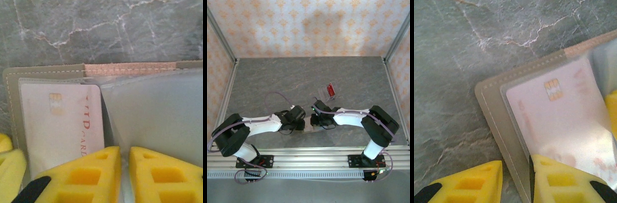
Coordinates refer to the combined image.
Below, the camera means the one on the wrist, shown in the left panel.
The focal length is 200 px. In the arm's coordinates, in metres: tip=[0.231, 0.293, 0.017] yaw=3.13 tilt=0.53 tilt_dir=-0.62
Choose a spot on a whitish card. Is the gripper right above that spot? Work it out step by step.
Whitish card: pixel (63, 122)
Where the gripper would land: (125, 154)
Gap right in the picture ≈ -0.035 m
Gap up in the picture ≈ 0.012 m
Picture right, in the arm's axes = (cos(yaw), sin(yaw)) = (cos(3.13), sin(3.13)) = (-1.000, 0.012)
Picture up, in the arm's axes = (-sin(yaw), cos(yaw)) = (-0.012, -1.000)
Move = gap right * picture right + gap up * picture up = -0.035 * (-1.000, 0.012) + 0.012 * (-0.012, -1.000) = (0.035, -0.012) m
Goal = tip + move = (0.231, 0.293) + (0.035, -0.012) = (0.266, 0.281) m
Length of the move = sqrt(0.035^2 + (-0.012)^2) = 0.037 m
Lined up (within 0.02 m)? 0.037 >= 0.02, so no
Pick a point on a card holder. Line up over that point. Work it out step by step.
Card holder: pixel (13, 75)
Where the gripper would land: (125, 154)
Gap right in the picture ≈ -0.077 m
Gap up in the picture ≈ 0.034 m
Picture right, in the arm's axes = (cos(yaw), sin(yaw)) = (cos(3.13), sin(3.13)) = (-1.000, 0.012)
Picture up, in the arm's axes = (-sin(yaw), cos(yaw)) = (-0.012, -1.000)
Move = gap right * picture right + gap up * picture up = -0.077 * (-1.000, 0.012) + 0.034 * (-0.012, -1.000) = (0.077, -0.035) m
Goal = tip + move = (0.231, 0.293) + (0.077, -0.035) = (0.308, 0.258) m
Length of the move = sqrt(0.077^2 + (-0.035)^2) = 0.085 m
Already lined up (within 0.02 m)? 0.085 >= 0.02, so no
